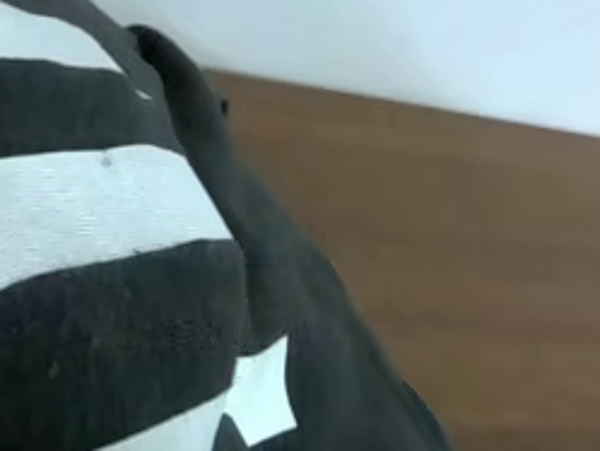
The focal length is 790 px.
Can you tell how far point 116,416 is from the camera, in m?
roughly 0.07 m
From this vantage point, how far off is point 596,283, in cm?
roughly 36 cm
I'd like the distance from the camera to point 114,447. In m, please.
roughly 0.07 m
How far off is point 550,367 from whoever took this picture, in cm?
roughly 32 cm
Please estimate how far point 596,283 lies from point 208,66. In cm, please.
roughly 19 cm
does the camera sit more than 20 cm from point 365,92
yep
